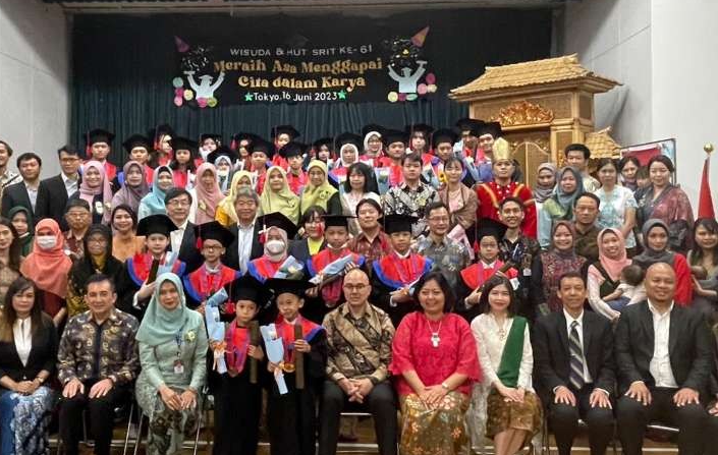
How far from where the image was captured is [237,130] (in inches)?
415

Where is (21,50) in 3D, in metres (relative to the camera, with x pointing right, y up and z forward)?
(-4.21, 2.21, 8.69)

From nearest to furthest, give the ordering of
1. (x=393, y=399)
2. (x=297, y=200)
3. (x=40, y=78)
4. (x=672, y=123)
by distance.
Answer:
(x=393, y=399) → (x=297, y=200) → (x=672, y=123) → (x=40, y=78)

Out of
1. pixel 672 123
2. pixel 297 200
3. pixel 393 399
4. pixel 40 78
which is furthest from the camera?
pixel 40 78

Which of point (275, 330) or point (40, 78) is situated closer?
point (275, 330)

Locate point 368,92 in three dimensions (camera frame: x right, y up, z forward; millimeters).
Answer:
(128, 1989, 10588)

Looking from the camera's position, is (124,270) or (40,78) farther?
(40,78)

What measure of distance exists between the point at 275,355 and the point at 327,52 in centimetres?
743

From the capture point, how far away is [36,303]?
161 inches

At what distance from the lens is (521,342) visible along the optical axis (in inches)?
157

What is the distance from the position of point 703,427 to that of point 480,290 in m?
1.30

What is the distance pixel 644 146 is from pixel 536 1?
3893mm

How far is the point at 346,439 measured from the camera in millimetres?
4669

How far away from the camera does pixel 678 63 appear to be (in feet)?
24.1

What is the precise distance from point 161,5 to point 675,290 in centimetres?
846

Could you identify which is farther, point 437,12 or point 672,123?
point 437,12

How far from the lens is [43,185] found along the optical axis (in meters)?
5.54

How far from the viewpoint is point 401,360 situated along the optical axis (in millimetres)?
3908

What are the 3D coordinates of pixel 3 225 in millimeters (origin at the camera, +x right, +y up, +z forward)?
(-2216, 11, 4366)

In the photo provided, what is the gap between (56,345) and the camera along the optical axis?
4.05 metres

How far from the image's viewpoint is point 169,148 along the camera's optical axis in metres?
6.55

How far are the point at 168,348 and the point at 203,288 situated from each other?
0.50 m

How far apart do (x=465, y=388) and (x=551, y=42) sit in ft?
25.3
